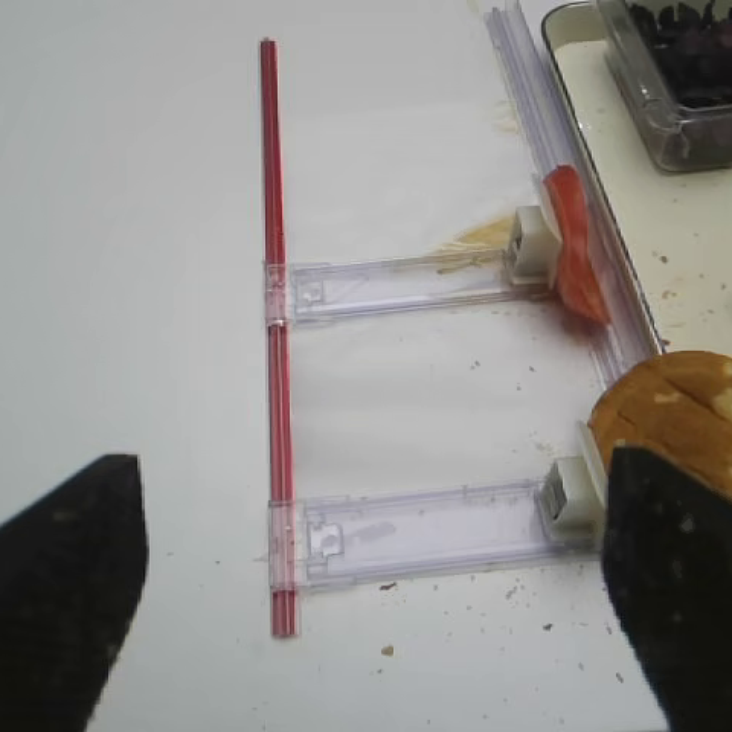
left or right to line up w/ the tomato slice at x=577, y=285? right
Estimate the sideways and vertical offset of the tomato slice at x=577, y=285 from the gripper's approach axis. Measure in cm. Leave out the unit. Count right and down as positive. 10.0, 4.1
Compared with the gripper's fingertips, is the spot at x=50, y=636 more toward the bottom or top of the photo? bottom
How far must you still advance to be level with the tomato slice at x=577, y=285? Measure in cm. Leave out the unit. 23.7
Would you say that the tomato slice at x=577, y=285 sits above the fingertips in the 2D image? yes
